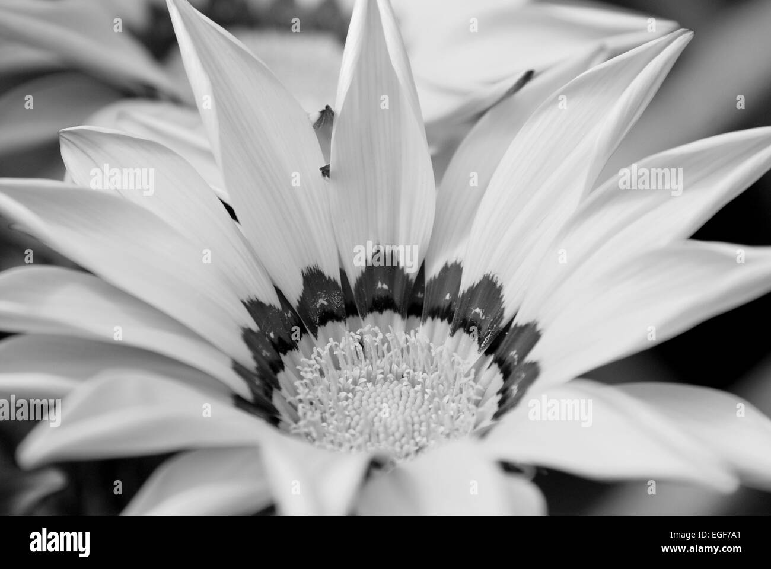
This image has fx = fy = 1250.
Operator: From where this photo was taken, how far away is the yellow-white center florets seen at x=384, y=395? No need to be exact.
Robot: Its depth is about 129 millimeters.
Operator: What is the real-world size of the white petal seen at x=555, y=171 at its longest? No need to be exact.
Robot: That's around 38 millimeters.
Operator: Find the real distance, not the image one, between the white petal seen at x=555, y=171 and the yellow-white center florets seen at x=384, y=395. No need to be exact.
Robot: I'd say 29 millimeters.
